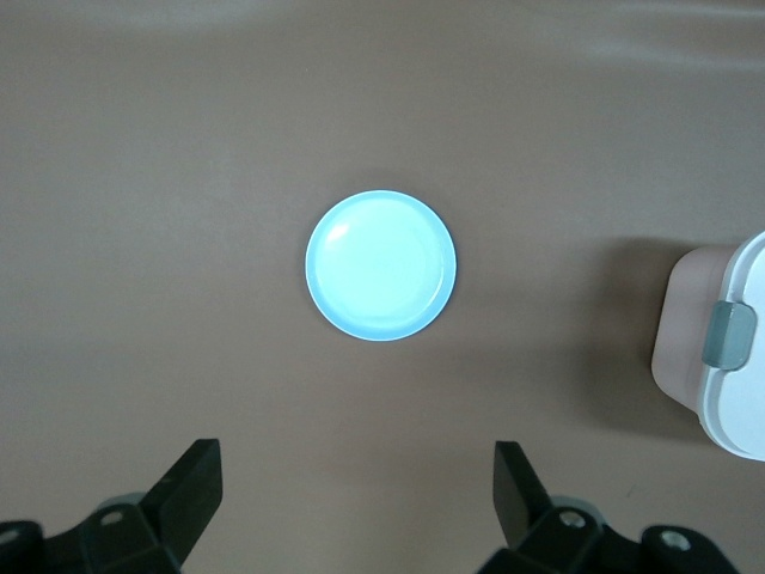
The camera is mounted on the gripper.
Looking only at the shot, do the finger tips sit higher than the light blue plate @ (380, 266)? No.
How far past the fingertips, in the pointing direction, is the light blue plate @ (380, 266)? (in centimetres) 42.8 centimetres more.
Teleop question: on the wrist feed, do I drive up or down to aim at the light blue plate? Move the hand up.
